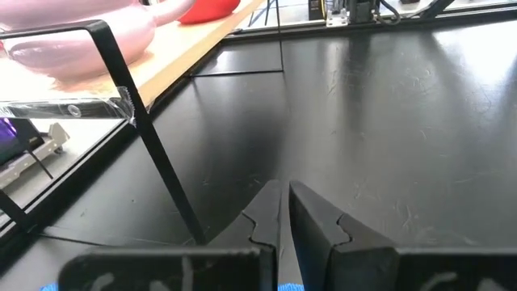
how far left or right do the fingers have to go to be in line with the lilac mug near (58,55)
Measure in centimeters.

I'd say 11.5cm left.

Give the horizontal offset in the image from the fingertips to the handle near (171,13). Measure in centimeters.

Probably 7.5cm left.

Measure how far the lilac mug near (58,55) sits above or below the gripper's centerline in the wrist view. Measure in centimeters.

Just 5.5cm up.

